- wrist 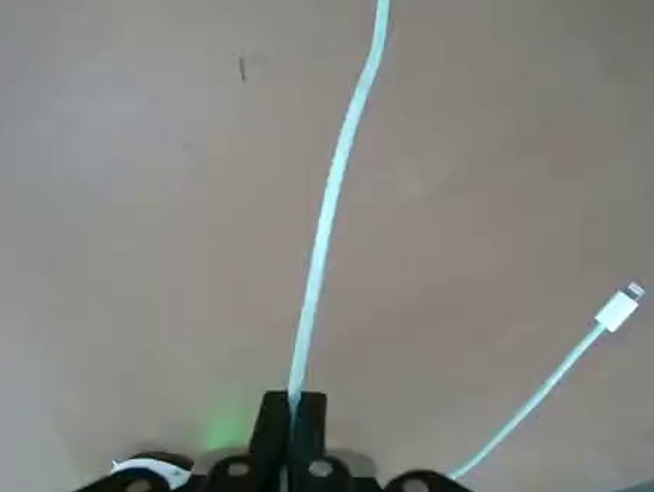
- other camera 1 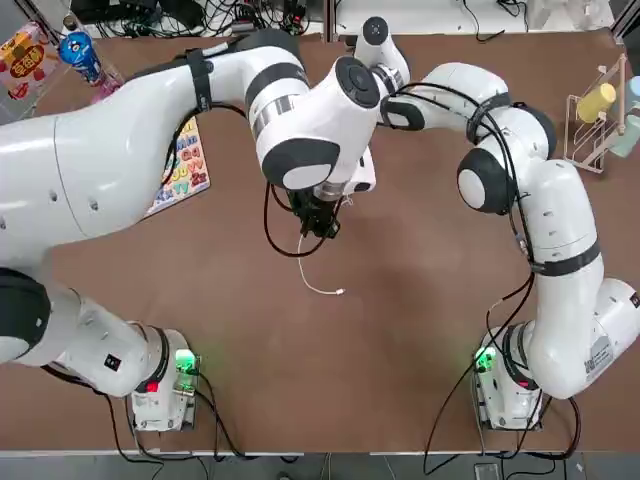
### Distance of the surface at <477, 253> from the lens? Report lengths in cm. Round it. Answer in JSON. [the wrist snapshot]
{"answer_cm": 49}

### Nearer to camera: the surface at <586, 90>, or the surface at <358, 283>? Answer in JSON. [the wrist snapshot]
{"answer": "surface at <586, 90>"}

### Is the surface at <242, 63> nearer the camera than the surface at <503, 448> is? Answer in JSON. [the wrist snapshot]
{"answer": true}

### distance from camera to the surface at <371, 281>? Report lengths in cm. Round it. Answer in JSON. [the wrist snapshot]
{"answer_cm": 52}

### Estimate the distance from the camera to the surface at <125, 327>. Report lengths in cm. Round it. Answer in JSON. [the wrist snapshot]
{"answer_cm": 59}

